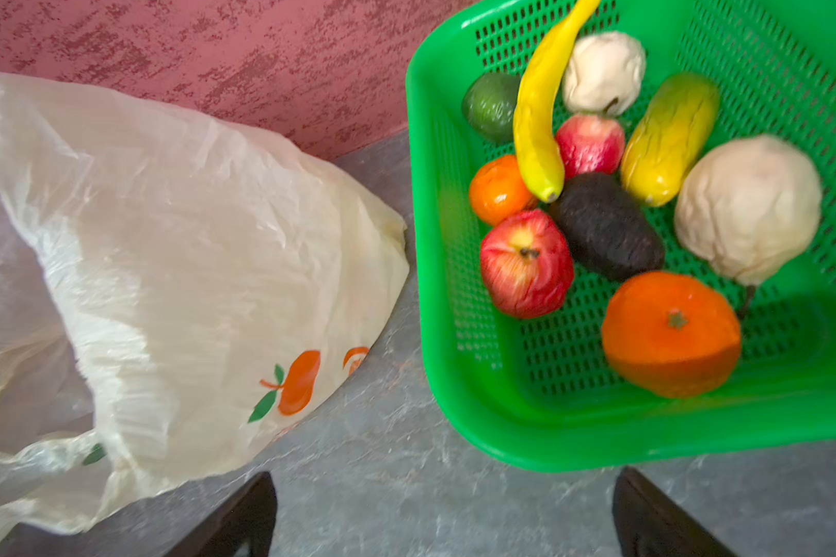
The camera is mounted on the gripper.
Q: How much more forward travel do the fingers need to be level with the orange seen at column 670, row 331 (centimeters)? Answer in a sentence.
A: The fingertips would draw level with the orange seen at column 670, row 331 after a forward move of 10.2cm.
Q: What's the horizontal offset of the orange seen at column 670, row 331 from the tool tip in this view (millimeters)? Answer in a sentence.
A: The horizontal offset in the image from the tool tip to the orange seen at column 670, row 331 is 132mm right.
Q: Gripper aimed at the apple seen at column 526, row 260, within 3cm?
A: No.
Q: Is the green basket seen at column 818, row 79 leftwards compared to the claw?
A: No.
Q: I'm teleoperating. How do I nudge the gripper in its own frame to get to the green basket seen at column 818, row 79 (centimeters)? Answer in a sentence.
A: In the end effector's own frame, reaching the green basket seen at column 818, row 79 takes a move of 22.2cm right, 10.1cm up and 16.7cm forward.
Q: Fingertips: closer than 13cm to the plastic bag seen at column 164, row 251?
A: No.
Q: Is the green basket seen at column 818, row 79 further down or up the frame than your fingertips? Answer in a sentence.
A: The green basket seen at column 818, row 79 is further up in the frame.
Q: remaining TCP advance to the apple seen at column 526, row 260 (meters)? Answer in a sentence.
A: In the gripper's forward direction, the gap from the tips to the apple seen at column 526, row 260 measures 0.151m.
